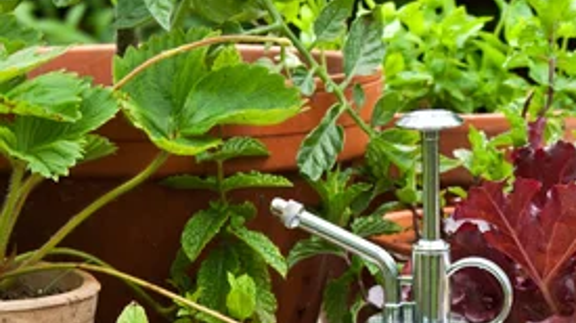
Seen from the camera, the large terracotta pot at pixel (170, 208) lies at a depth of 1.193m.
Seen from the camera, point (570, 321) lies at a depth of 1.130m.
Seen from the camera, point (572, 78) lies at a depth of 1.306m.
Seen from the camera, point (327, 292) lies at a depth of 1.242m.
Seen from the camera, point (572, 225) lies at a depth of 1.128m.
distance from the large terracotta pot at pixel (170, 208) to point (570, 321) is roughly 0.180m
